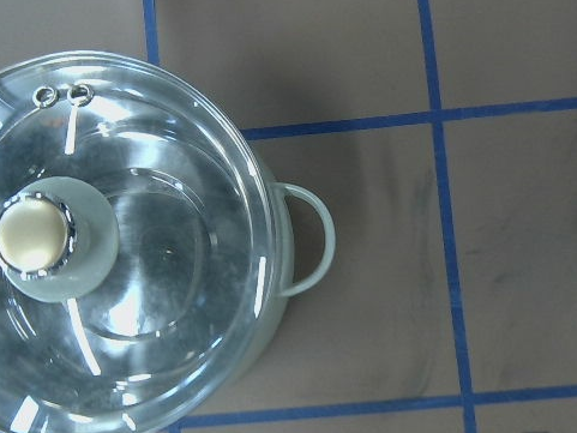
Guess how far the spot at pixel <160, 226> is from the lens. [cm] 42.8 cm
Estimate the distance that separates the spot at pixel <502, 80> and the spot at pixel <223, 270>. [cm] 28.6 cm
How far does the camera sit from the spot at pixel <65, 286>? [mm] 304 mm
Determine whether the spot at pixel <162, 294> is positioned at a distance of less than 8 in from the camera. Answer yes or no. no
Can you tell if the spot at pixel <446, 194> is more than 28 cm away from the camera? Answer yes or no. yes
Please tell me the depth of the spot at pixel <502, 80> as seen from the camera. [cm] 47.2 cm
